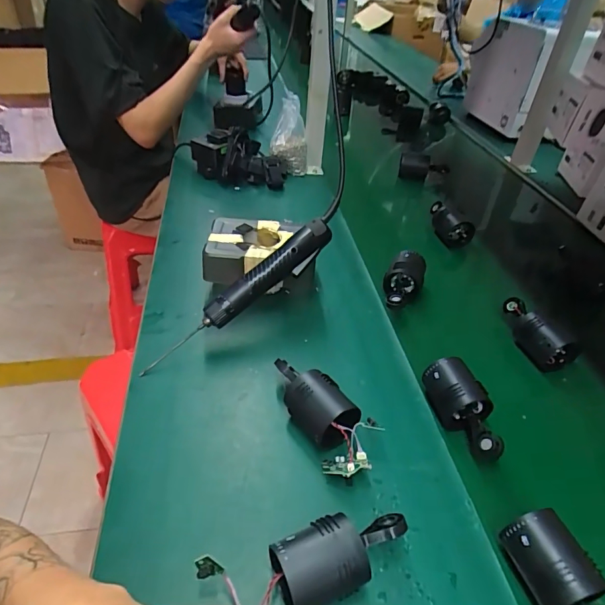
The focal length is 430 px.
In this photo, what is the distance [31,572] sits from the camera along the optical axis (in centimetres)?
27.4

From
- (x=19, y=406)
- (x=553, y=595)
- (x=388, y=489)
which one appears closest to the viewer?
(x=553, y=595)

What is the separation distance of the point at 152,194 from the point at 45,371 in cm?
75.1

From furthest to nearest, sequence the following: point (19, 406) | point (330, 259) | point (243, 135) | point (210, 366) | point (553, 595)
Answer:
point (19, 406) → point (243, 135) → point (330, 259) → point (210, 366) → point (553, 595)

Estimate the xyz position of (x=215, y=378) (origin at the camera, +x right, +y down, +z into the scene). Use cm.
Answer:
(-10.6, 9.2, 52.5)

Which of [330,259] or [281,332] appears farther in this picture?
[330,259]

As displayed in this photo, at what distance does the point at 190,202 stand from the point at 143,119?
0.367 meters

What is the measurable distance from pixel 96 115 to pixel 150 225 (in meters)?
0.319

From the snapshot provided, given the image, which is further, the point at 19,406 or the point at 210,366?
the point at 19,406

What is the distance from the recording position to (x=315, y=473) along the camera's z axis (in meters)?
0.432

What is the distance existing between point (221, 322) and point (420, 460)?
0.279 meters

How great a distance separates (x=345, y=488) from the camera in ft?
1.397

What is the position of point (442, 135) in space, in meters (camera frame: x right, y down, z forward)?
(0.523, -0.621, 1.611)

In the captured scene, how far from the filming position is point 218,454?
44.4cm

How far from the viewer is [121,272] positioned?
1.420 m

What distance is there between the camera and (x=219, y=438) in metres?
0.460

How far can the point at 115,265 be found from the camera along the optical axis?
1.412m

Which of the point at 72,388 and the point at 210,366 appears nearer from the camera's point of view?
the point at 210,366

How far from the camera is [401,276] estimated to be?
0.653 m

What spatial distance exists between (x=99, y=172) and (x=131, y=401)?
3.123ft

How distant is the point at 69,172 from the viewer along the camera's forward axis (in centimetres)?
187.2

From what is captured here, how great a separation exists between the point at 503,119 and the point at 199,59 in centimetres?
91.7

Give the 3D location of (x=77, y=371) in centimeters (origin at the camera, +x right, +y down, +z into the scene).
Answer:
(-76.3, 23.3, 146.5)
